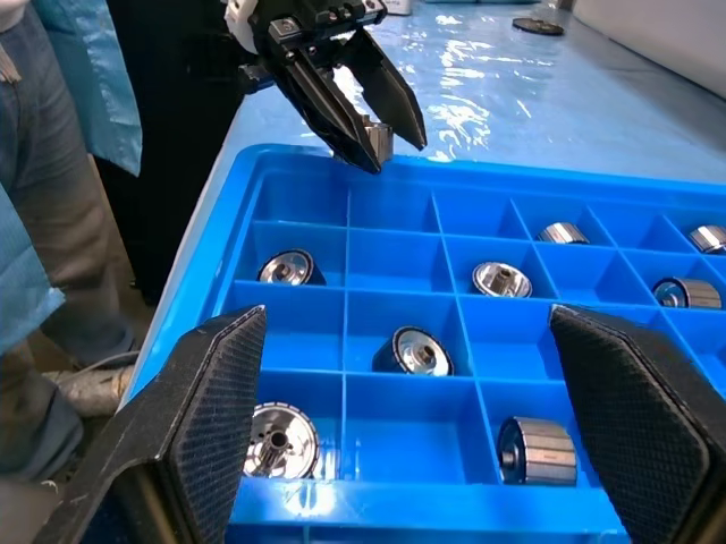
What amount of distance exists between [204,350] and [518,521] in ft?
0.359

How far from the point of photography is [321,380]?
0.607ft

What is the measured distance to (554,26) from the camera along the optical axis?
3.151ft

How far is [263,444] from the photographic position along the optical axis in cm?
16.7

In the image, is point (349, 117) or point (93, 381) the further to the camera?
point (93, 381)

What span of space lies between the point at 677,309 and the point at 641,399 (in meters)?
0.213

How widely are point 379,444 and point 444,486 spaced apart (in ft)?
0.215

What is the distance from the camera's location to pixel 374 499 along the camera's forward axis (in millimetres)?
129

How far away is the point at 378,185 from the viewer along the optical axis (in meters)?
0.293

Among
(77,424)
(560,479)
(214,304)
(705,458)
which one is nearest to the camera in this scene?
(705,458)

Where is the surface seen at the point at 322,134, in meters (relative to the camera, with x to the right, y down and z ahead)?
(-0.019, -0.076, 0.244)

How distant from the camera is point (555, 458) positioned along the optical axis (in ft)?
0.549

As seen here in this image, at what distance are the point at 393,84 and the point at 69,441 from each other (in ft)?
3.015

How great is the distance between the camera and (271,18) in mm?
237

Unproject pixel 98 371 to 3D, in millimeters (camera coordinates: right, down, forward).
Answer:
(-557, 212, 959)

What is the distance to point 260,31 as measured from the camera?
24.1 centimetres

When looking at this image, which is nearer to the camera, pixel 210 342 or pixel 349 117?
pixel 210 342

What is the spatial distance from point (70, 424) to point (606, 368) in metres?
1.006

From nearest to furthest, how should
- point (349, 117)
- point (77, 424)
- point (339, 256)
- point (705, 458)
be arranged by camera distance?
point (705, 458), point (349, 117), point (339, 256), point (77, 424)

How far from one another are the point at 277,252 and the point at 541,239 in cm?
16.7

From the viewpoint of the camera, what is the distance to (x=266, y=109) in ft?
1.615

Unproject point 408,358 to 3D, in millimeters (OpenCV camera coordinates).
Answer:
(24, 39, 203)

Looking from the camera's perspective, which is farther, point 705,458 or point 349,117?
point 349,117
